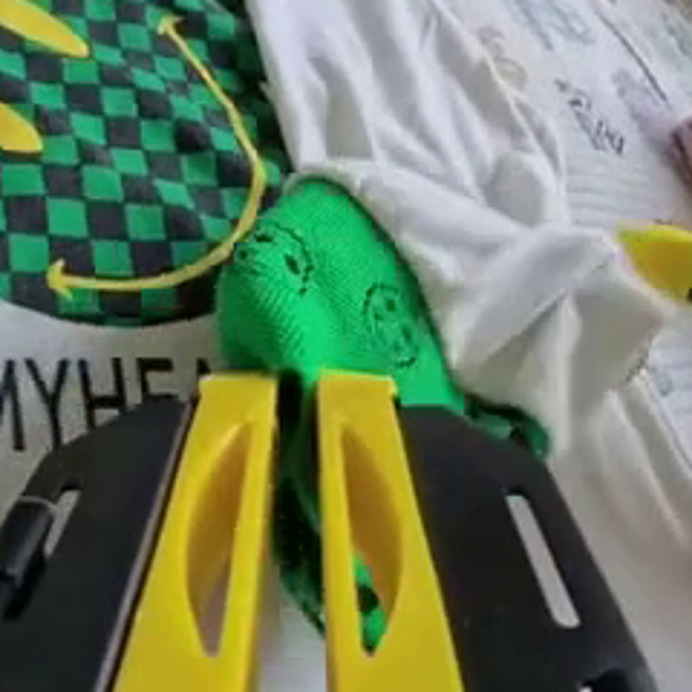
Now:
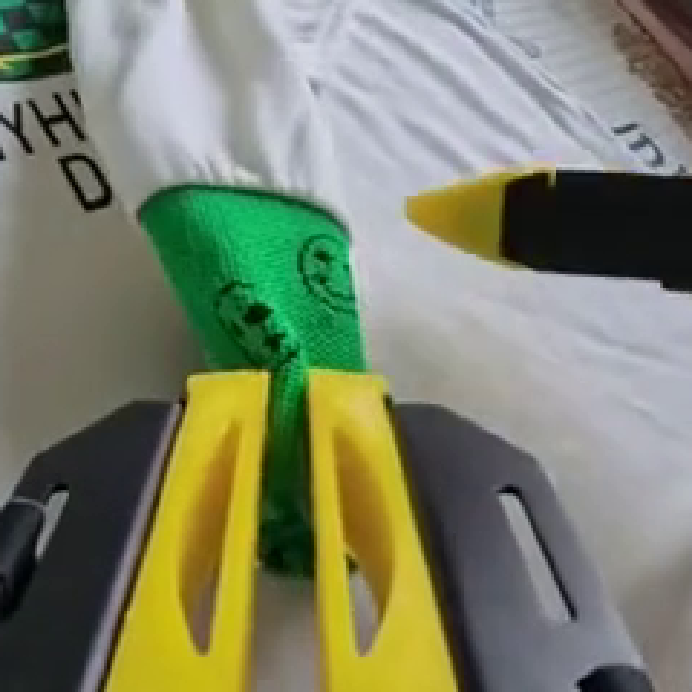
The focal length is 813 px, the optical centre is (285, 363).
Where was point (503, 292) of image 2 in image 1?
out of view
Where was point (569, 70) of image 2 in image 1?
out of view
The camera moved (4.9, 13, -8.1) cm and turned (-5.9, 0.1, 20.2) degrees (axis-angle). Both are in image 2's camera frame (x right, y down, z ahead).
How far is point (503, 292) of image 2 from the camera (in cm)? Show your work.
In image 1: out of view, so can't triangulate
Estimated depth ~ 41.9 cm
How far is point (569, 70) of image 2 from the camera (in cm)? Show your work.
In image 1: out of view, so can't triangulate
Estimated depth ~ 64.3 cm
